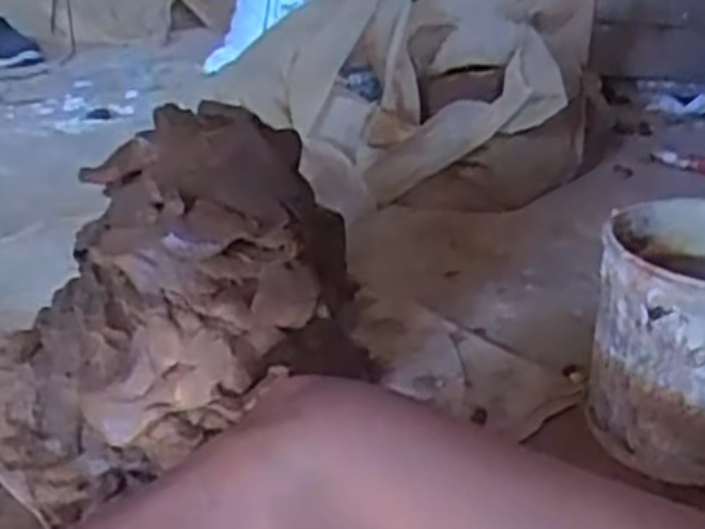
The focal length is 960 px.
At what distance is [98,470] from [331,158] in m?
0.495

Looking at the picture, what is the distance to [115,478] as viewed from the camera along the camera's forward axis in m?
0.769

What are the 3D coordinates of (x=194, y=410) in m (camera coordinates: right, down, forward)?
(-0.116, 0.107, 0.711)

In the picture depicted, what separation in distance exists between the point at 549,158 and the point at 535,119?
3.91 inches

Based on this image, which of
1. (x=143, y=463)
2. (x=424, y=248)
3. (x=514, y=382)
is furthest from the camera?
(x=424, y=248)

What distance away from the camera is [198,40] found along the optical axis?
2.242 meters

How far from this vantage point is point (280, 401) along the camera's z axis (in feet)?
1.739

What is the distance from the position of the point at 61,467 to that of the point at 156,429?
0.132 meters

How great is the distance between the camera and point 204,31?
7.426 feet

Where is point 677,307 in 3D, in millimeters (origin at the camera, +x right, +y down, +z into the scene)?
(243, 32, 705)

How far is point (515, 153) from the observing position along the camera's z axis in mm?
1188

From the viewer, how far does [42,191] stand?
1.243 metres

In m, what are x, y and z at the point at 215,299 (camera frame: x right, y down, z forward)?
(-0.098, 0.025, 0.690)

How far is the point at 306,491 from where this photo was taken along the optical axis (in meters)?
0.489

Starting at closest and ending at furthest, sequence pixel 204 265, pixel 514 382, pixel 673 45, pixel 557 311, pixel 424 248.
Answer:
pixel 204 265 < pixel 514 382 < pixel 557 311 < pixel 424 248 < pixel 673 45

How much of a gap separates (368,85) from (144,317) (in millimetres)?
766

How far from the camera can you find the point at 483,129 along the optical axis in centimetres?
115.5

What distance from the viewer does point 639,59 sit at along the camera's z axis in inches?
61.16

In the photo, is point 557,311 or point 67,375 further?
point 557,311

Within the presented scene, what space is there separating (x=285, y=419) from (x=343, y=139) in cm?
74.0

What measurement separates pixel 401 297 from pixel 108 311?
0.398m

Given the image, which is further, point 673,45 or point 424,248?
point 673,45

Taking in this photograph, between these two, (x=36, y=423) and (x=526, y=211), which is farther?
(x=526, y=211)
